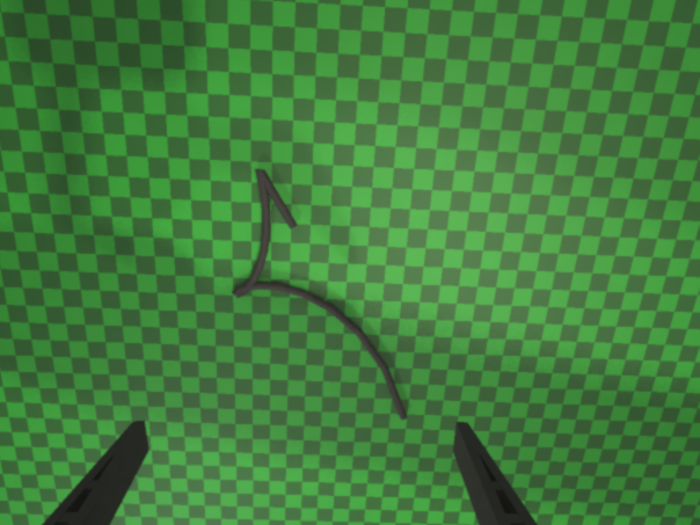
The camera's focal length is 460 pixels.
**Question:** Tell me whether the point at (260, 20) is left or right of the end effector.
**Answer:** Left.

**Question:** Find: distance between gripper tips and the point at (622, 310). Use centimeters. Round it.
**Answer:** 20cm.

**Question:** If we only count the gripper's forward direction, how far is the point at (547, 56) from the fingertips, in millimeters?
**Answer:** 105mm.

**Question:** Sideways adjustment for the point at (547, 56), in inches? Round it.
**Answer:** Right by 4in.

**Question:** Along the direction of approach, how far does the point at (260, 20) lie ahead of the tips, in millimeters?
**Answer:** 103mm.

